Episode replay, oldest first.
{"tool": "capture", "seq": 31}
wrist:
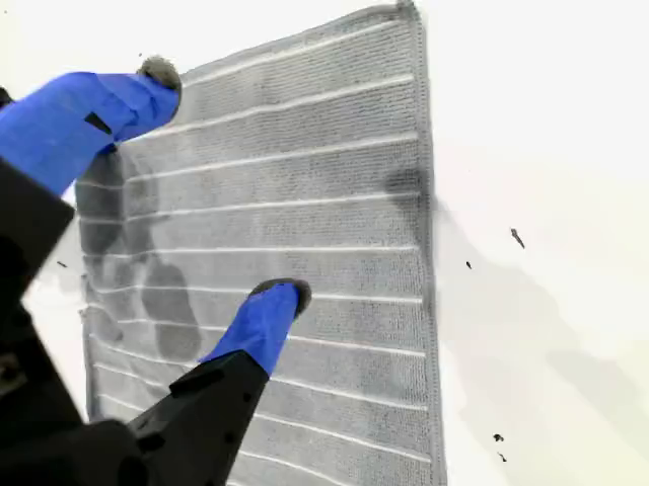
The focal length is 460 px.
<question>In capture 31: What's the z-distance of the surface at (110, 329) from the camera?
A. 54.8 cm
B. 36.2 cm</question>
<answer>B</answer>
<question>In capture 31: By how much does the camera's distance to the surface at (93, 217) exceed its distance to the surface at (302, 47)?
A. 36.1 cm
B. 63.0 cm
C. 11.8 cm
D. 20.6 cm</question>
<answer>C</answer>
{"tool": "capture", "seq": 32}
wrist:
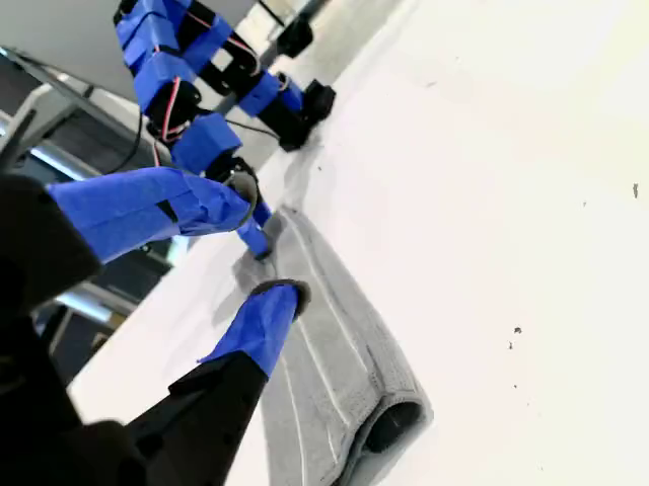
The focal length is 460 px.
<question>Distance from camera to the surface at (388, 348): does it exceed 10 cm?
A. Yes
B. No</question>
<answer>A</answer>
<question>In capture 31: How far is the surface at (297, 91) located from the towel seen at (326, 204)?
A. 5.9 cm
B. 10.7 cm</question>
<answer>A</answer>
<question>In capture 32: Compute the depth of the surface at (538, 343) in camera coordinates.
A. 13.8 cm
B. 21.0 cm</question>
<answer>B</answer>
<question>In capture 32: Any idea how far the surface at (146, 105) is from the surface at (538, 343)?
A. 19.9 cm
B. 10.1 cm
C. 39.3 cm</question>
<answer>C</answer>
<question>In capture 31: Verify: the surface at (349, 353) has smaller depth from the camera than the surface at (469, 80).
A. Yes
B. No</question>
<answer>B</answer>
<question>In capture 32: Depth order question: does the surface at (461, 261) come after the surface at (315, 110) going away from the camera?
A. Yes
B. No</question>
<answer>B</answer>
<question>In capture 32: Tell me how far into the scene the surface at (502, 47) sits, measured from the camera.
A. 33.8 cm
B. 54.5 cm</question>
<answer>A</answer>
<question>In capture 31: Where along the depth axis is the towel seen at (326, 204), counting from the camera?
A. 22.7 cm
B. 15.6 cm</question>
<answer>A</answer>
